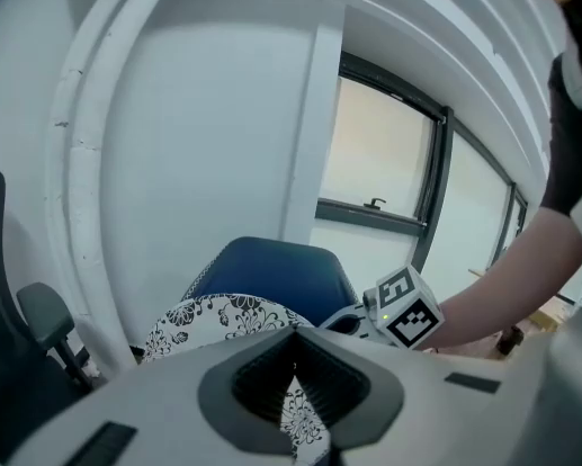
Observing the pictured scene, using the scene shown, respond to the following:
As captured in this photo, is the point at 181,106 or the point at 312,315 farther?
the point at 181,106

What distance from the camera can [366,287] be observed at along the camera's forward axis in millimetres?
1090

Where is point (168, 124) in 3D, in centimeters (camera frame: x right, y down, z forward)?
(-39.8, -36.0, 43.4)

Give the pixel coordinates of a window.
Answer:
(381, 163)

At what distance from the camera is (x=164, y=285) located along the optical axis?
569mm

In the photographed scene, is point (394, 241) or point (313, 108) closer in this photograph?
point (313, 108)

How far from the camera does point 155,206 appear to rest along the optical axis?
1.623ft

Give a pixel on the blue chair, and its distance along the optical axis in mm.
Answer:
(268, 271), 400 mm

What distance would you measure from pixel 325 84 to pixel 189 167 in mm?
516

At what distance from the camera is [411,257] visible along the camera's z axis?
1.074 m

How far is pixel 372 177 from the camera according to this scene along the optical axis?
0.924 meters

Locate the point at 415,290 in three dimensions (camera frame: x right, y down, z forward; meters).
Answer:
(0.134, 0.061, 0.152)

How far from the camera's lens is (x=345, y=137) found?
84.8 cm

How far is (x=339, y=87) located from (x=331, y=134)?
290 millimetres

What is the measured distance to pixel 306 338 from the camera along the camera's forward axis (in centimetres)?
9.2

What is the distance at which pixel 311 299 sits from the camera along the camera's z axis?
0.396m

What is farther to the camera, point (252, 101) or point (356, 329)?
point (252, 101)

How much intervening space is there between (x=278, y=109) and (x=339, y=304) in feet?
1.961

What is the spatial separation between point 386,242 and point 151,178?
1242 mm

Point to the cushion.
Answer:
(211, 320)
